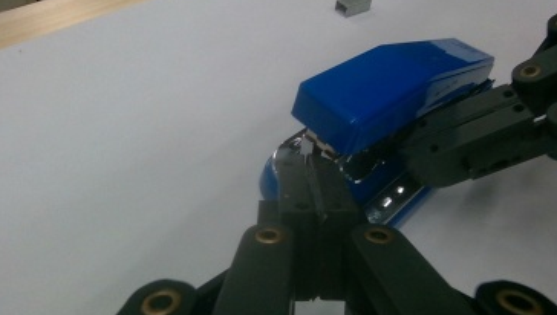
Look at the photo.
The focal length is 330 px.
In camera coordinates, the stapler at column 392, row 86 has a depth of 10 cm.
In camera coordinates, pixel column 545, row 144 has a depth of 10 cm.
The distance from the camera to pixel column 499, row 42 is 23 cm.
The z-distance from the camera to pixel column 199, row 282 is 12 cm.
Between pixel column 175, row 124 and pixel column 395, row 45, the one more in the foreground is pixel column 395, row 45.
